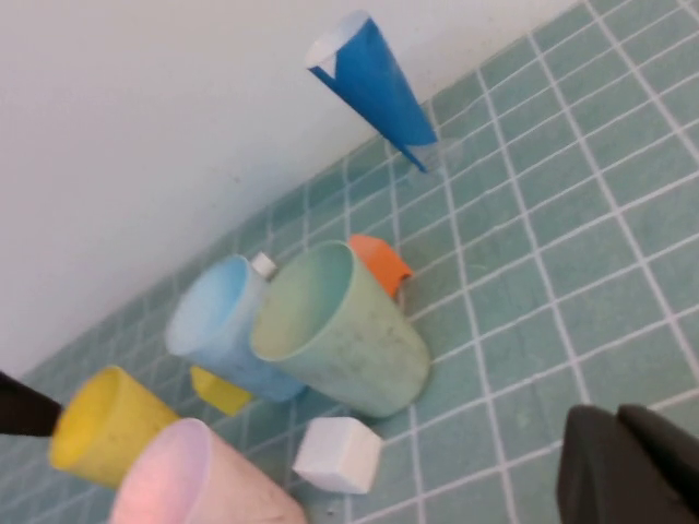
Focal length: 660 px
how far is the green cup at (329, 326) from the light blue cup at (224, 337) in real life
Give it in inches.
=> The light blue cup at (224, 337) and the green cup at (329, 326) sit about 4.3 inches from each other.
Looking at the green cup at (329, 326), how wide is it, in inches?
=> The green cup at (329, 326) measures 2.7 inches across.
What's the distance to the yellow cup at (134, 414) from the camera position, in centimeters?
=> In camera coordinates, the yellow cup at (134, 414) has a depth of 44.5 centimeters.
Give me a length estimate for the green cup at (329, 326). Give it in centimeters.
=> At its longest, the green cup at (329, 326) measures roughly 10.9 centimeters.
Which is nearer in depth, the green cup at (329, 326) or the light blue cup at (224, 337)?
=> Of the light blue cup at (224, 337) and the green cup at (329, 326), the one nearer the lens is the green cup.
